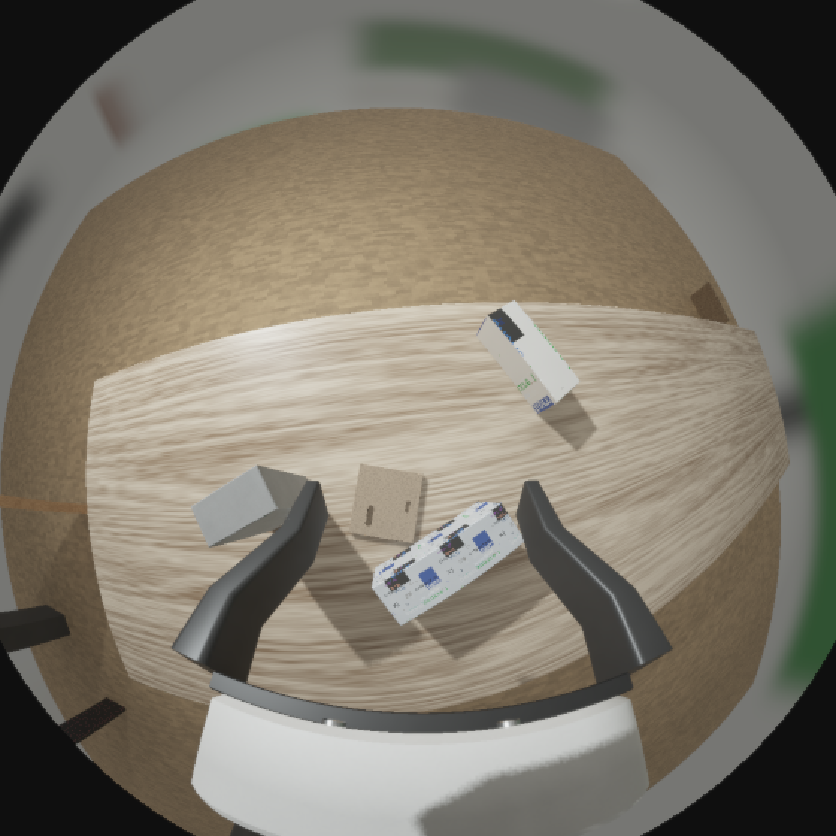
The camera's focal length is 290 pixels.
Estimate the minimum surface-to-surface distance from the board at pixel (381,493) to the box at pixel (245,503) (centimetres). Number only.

3.8

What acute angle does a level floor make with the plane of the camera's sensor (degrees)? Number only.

16

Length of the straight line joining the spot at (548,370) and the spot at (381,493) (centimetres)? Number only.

23.6

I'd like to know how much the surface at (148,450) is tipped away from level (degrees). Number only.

0

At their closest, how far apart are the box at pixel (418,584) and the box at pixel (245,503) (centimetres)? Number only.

9.4

